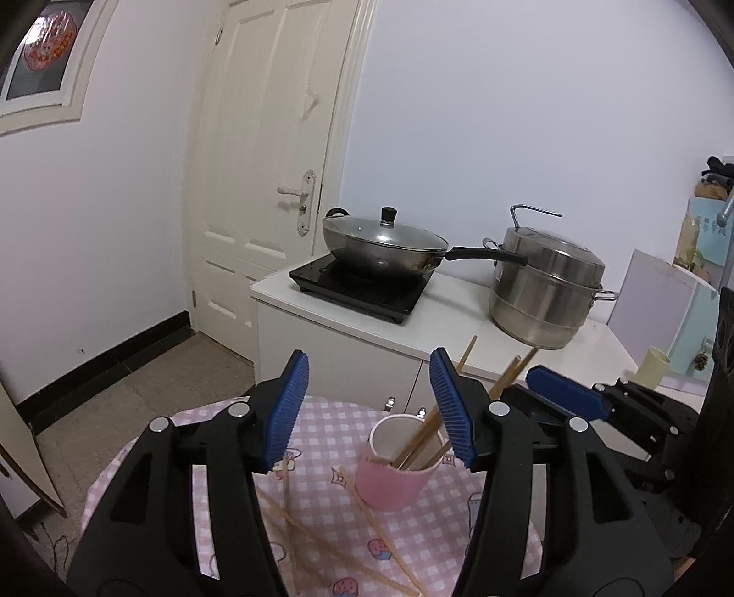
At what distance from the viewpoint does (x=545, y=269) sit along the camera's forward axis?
50.9 centimetres

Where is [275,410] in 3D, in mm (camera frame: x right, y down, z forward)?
(-30, 40, 79)

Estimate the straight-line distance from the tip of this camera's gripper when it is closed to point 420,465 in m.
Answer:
0.19

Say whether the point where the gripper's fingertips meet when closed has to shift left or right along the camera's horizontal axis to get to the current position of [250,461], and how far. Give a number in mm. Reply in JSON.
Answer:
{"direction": "left", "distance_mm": 32}

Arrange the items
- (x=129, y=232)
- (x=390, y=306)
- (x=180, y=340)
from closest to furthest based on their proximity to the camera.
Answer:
(x=390, y=306), (x=129, y=232), (x=180, y=340)

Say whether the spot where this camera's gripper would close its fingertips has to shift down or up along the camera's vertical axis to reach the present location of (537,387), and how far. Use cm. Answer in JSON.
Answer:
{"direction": "down", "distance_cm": 2.8}

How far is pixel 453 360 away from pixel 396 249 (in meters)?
0.24

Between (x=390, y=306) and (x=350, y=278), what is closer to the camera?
(x=390, y=306)

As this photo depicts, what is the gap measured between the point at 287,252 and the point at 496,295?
2.722 feet

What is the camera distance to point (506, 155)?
74.5 cm

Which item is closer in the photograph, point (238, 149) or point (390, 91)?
point (390, 91)

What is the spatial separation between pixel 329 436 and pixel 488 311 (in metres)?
0.52

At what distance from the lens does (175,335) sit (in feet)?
4.72

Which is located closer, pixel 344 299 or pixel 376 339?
pixel 376 339

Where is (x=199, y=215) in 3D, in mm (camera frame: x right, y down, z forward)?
(-896, -359, 1271)

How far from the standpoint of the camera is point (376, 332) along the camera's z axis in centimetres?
52.1

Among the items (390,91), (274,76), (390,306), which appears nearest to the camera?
(390,306)

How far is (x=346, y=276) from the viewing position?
651 millimetres

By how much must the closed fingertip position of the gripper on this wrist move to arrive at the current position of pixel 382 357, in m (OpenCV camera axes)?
(0.025, 0.104, 0.391)

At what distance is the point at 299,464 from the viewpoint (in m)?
0.30

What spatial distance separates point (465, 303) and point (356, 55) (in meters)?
0.92

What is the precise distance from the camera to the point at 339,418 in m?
0.39

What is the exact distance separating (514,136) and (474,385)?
89.7cm

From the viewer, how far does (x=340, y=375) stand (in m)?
0.57

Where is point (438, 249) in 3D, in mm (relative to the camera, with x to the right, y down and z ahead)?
(163, -81, 657)

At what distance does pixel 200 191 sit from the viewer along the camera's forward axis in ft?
4.01

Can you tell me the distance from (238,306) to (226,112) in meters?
0.98
